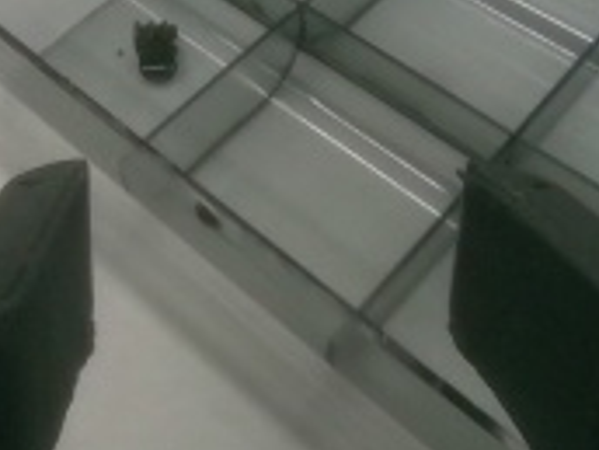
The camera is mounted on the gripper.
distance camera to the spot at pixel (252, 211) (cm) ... 19
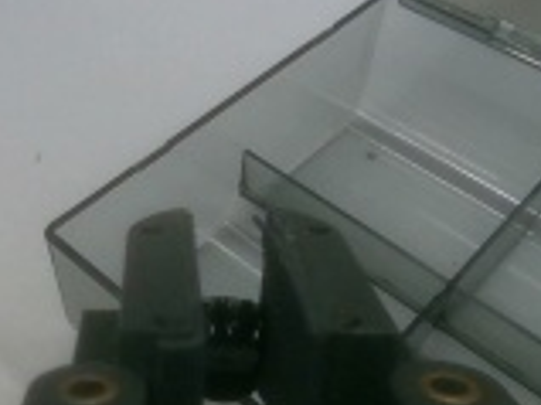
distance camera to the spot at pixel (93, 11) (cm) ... 27
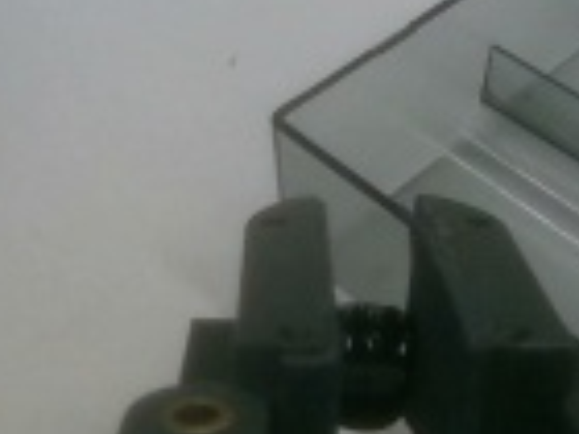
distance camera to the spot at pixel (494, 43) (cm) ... 19
